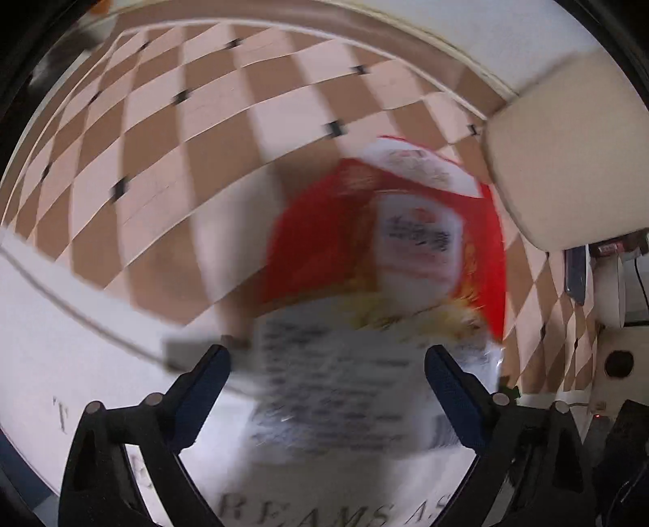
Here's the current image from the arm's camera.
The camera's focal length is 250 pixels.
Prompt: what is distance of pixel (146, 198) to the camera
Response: About 0.118 m.

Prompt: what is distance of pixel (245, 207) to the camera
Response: About 0.131 m.

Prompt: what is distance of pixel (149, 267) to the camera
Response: About 0.114 m.

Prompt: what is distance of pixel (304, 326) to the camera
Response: About 0.123 m.

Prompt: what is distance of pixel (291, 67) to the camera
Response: About 0.155 m.

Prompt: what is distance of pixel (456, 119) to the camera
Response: About 0.185 m.

